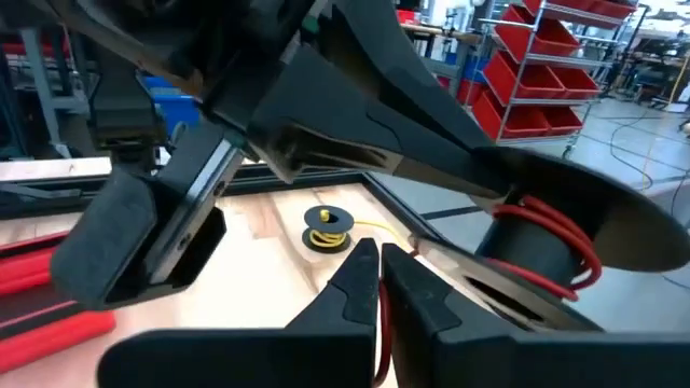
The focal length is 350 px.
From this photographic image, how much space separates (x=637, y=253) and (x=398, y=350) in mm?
73

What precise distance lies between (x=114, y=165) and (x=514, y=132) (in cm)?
294.5

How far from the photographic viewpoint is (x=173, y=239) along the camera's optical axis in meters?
0.104

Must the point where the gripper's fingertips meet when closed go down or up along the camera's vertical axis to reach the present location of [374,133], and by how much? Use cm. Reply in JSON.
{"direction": "up", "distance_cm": 3.7}

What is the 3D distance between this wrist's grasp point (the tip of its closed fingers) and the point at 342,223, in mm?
355

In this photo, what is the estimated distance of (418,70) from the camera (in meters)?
0.109

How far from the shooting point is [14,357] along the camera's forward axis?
26.8cm

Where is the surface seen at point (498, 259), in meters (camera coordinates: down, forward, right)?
(0.019, 0.105, 0.046)

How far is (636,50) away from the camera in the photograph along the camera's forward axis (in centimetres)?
463.8

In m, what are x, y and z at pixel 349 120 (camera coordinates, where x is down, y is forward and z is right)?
(-0.022, 0.102, 0.001)

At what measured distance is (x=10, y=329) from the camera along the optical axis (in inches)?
9.96

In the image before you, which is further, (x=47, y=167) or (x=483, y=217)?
(x=483, y=217)

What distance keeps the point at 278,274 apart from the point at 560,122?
352.0 cm

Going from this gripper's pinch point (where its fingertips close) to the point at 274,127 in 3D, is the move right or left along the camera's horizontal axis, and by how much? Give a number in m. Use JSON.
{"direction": "left", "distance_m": 0.030}

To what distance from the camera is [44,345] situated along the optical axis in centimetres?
27.9

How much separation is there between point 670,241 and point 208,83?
0.423 ft

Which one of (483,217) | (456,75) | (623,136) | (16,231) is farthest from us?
(623,136)

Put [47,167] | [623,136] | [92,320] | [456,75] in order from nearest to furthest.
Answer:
[92,320]
[47,167]
[456,75]
[623,136]

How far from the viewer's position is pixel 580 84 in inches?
119.50

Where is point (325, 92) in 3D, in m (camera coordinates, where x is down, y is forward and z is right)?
(-0.029, 0.098, -0.006)

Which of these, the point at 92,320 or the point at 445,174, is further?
the point at 92,320

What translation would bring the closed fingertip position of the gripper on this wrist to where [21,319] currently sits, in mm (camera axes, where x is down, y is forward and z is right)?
(73, 147, -252)

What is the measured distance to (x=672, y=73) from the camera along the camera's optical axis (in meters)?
4.412

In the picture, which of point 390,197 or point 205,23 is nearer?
point 205,23

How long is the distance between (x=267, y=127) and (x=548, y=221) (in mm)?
83

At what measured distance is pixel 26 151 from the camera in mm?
1973
